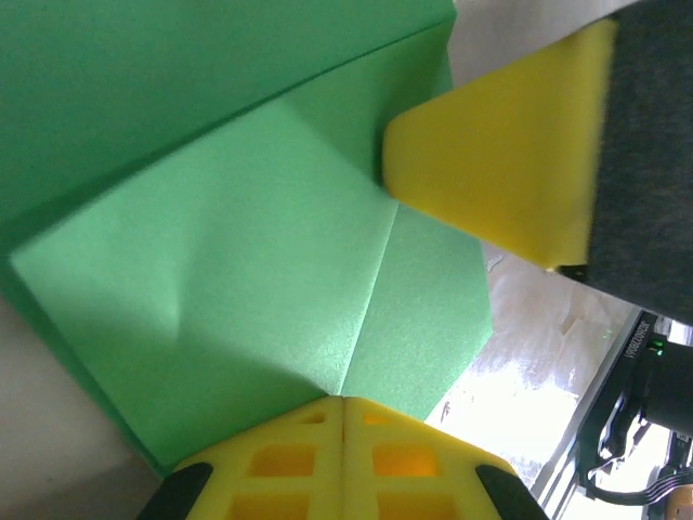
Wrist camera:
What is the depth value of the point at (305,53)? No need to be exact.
7 centimetres.
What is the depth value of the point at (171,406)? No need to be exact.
6 centimetres.
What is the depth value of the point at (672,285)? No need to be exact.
6 centimetres.
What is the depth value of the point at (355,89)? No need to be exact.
8 centimetres.
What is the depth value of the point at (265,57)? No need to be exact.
7 centimetres.
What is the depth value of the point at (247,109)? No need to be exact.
6 centimetres.
